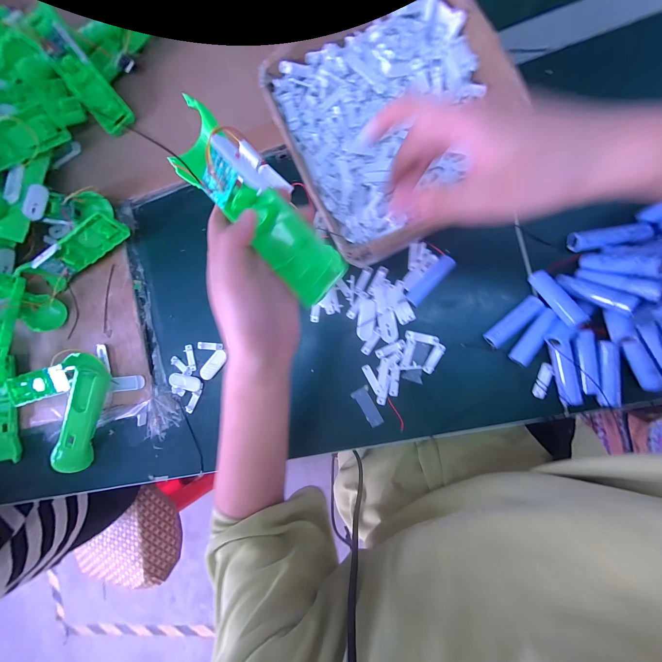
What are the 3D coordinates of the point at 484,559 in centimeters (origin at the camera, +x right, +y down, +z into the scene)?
(11.2, 16.8, 20.7)

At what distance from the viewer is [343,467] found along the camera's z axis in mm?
466

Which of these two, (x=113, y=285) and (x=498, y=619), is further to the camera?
(x=113, y=285)

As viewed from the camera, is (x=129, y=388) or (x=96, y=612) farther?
(x=96, y=612)

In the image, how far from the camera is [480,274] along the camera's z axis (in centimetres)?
33.0

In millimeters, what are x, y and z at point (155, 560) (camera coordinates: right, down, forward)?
(-460, 600, 737)

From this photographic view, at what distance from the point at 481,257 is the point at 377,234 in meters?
0.14

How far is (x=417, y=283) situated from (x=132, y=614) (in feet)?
6.45

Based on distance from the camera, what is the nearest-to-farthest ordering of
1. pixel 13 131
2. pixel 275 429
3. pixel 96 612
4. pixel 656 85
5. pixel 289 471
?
pixel 275 429, pixel 656 85, pixel 13 131, pixel 289 471, pixel 96 612

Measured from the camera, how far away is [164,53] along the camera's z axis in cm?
40.7

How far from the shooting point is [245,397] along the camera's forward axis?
8.61 inches

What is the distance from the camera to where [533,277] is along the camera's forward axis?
0.31 metres

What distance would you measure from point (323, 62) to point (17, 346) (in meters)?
0.57

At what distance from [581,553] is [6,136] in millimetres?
727

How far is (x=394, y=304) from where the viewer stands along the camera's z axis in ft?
1.10

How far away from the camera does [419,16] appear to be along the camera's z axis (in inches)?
11.18

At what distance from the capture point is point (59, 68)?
1.239 feet

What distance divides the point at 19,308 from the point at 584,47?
78.9cm

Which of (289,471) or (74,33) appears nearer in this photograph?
(74,33)

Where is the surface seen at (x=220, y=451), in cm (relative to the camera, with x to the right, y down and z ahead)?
(-10.4, 11.4, 26.6)

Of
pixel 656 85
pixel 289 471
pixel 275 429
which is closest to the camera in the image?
pixel 275 429

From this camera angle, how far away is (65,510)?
56.4 centimetres

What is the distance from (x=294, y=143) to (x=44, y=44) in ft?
1.26
